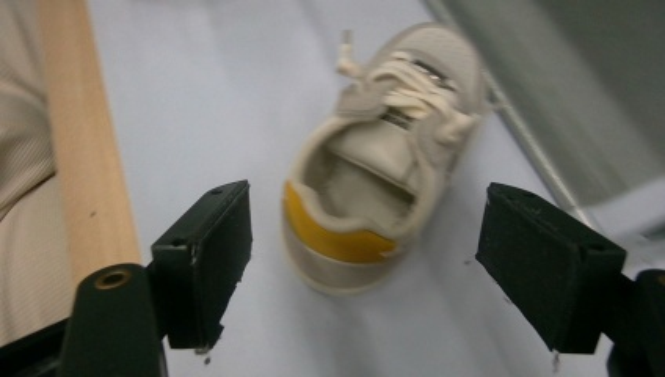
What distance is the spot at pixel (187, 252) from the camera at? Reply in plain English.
Close to 65 mm.
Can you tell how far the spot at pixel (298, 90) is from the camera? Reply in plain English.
Around 211 mm.
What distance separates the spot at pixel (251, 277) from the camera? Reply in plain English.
Somewhere near 174 mm.
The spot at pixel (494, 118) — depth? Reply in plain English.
I'd estimate 213 mm.
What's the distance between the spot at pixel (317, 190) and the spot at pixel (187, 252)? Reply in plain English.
That's roughly 86 mm.
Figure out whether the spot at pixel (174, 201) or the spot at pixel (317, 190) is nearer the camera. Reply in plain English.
I'd say the spot at pixel (317, 190).
